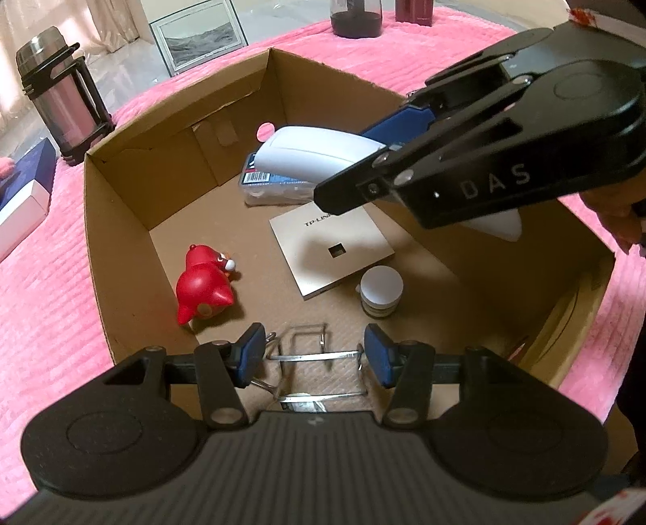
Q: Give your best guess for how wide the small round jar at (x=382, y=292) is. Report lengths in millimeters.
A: 31 millimeters
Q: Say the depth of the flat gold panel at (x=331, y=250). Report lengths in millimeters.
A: 256 millimeters
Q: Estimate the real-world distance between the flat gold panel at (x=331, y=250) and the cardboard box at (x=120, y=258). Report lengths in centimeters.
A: 16.8 centimeters
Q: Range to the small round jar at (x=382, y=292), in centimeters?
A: 20.6 centimeters
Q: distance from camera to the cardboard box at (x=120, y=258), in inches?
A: 7.0 inches
